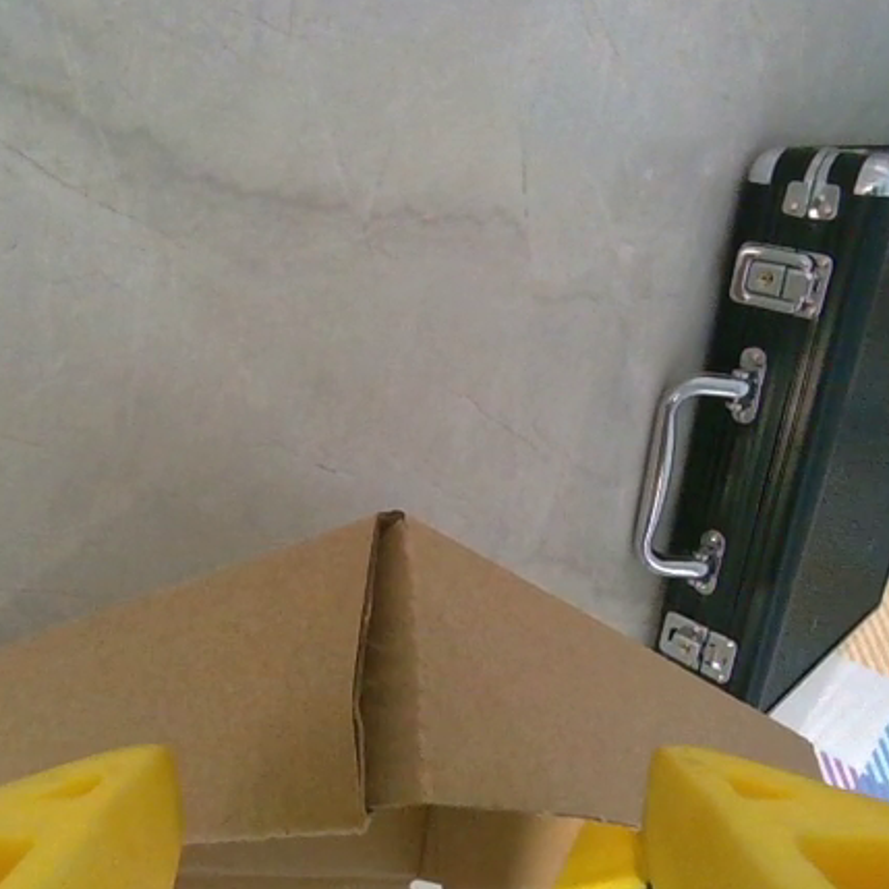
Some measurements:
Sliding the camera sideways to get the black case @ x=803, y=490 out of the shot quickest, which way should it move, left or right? left
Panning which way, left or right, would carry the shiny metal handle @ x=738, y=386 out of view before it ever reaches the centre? left
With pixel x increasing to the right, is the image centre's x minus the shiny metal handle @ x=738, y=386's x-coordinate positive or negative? negative
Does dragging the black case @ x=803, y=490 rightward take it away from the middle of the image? yes
